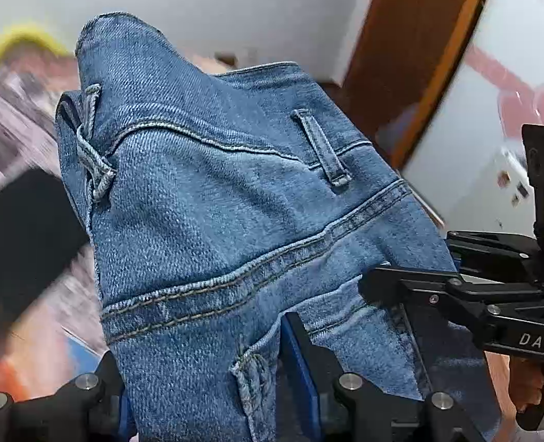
Depth comparison of the spot at x=378, y=282 and the spot at x=192, y=419: the farther is the spot at x=378, y=282.
The spot at x=388, y=97 has a depth from the camera of 1992 mm.
The distance from the camera to the spot at x=32, y=356 is 230 mm.
The spot at x=173, y=215 sits 95 mm from the camera.
From the viewpoint of this photo, the spot at x=163, y=104 is 111 mm away.
